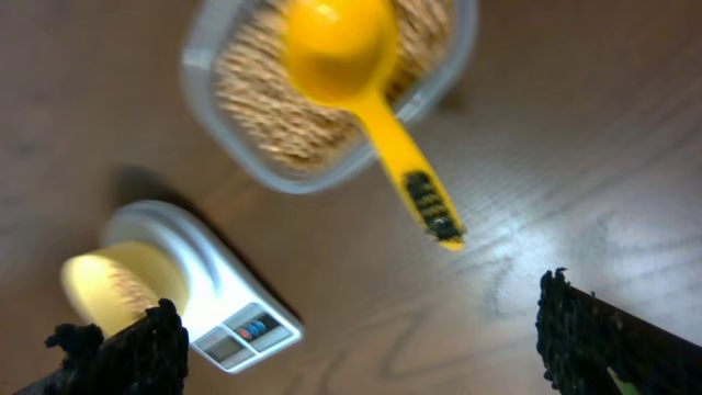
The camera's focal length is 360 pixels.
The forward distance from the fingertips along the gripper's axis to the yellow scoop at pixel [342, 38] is 146 mm.
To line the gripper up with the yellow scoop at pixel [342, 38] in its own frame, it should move 4 mm to the left and 68 mm up.
